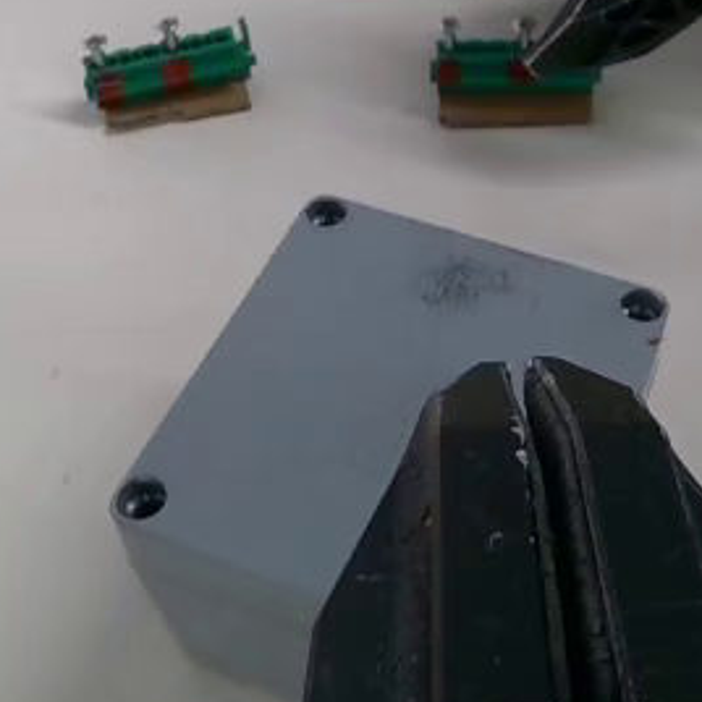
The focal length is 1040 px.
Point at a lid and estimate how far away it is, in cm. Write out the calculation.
Location: (433, 347)
Edge pixels: (147, 587), (528, 255)
Size in the image = sqrt((528 - 147)^2 + (587 - 255)^2) = 505 px
Actual size: about 8.8 cm
Distance = focal length * actual size / size in the image = 1040 * 8.8 / 505 = 18.1 cm
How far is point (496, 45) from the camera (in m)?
0.292
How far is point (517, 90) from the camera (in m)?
0.292
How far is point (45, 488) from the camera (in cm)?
22.5
